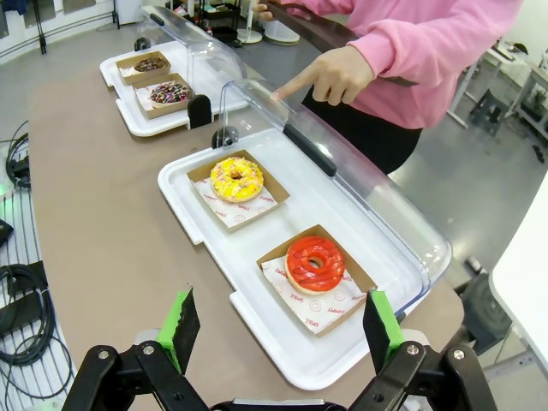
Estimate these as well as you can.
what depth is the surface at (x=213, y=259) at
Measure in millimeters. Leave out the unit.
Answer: 479
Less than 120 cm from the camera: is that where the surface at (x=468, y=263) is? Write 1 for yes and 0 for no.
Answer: 0
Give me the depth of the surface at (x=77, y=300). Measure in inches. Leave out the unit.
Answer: 15.6
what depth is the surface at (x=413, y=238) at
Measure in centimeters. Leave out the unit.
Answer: 33.3
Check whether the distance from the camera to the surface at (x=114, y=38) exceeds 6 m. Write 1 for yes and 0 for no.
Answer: 0
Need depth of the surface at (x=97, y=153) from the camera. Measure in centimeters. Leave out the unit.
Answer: 58.1
